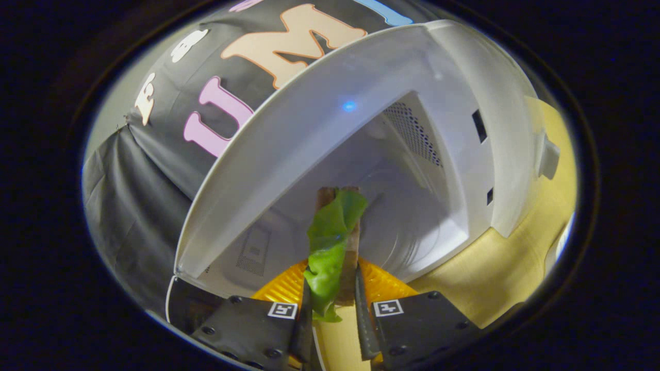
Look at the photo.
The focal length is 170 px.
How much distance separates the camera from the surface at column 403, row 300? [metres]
0.060
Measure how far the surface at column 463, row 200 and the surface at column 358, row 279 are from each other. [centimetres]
10.4
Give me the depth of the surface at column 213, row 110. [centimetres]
36.0
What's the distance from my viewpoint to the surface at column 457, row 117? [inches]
2.1
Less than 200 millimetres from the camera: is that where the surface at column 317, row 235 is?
yes
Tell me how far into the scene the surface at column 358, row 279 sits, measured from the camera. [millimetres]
98
